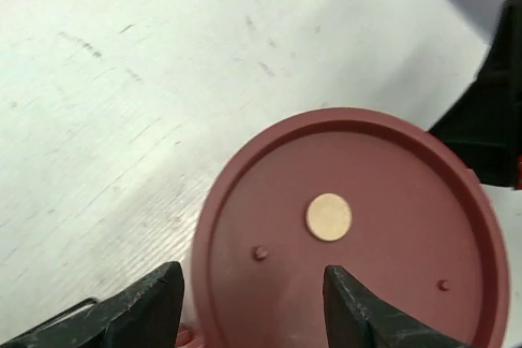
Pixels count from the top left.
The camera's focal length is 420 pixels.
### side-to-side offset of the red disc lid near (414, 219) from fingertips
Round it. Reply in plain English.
To be in line with the red disc lid, the fingertips should slide 3 in to the right.

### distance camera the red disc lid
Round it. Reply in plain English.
Relative to the camera, the red disc lid sits at a depth of 8 in.

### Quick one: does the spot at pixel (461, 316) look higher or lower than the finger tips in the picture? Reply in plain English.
In the picture, the spot at pixel (461, 316) appears lower than the finger tips.

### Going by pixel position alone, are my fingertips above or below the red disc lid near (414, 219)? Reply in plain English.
The fingertips appear below the red disc lid near (414, 219) in the image.

